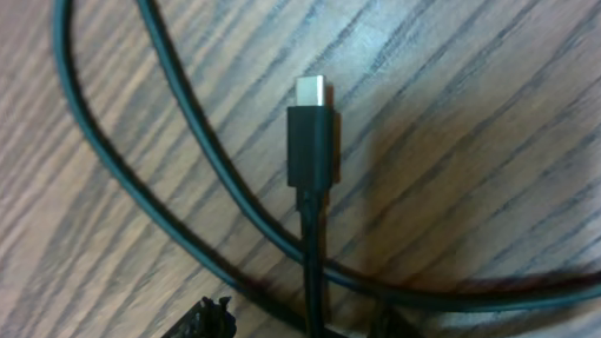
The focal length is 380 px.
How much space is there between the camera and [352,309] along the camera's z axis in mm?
107

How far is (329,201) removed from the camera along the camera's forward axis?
10.5 cm

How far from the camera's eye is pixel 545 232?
93 mm

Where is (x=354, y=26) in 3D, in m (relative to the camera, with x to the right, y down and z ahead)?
(0.014, -0.036, 0.098)

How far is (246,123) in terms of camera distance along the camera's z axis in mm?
109

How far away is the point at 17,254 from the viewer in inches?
5.41

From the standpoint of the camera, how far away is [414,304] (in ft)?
0.329

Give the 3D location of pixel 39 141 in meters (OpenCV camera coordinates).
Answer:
(-0.088, -0.009, 0.129)

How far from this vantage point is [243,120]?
10.9 cm

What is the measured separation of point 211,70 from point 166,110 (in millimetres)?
19

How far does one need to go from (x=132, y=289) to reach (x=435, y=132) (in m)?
0.107

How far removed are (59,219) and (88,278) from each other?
0.074ft

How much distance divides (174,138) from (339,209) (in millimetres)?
53

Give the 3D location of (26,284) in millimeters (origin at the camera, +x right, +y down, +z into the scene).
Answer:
(-101, 42, 138)

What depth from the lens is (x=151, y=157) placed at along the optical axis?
11.8cm

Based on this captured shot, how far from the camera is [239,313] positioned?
117mm

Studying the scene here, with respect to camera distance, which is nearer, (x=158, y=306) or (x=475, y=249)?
(x=475, y=249)

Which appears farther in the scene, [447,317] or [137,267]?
[137,267]

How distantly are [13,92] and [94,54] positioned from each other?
3.6 centimetres

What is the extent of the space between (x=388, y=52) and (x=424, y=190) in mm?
36
